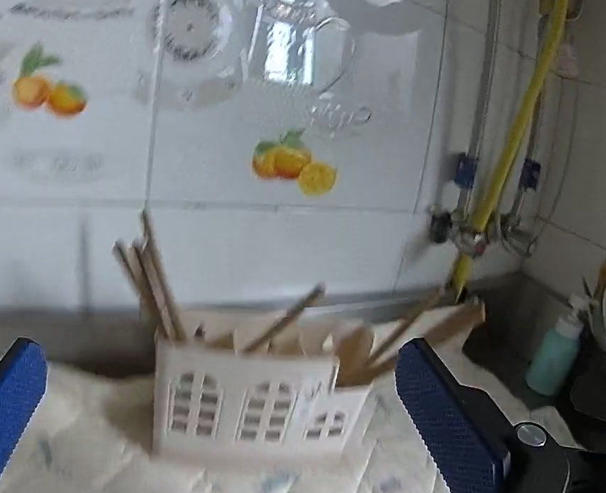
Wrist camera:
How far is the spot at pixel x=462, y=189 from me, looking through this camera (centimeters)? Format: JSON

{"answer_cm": 53.2}

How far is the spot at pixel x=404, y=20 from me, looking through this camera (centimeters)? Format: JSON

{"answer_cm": 43.7}

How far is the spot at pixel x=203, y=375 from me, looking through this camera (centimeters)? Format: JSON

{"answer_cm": 33.2}

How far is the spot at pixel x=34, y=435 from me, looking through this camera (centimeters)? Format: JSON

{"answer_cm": 33.5}

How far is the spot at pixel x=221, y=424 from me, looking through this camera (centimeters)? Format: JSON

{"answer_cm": 35.3}

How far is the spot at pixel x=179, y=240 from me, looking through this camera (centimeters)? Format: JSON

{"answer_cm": 40.6}

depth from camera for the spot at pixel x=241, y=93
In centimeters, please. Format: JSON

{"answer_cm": 38.1}

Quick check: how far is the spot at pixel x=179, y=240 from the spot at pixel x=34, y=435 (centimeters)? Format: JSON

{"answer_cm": 24.6}

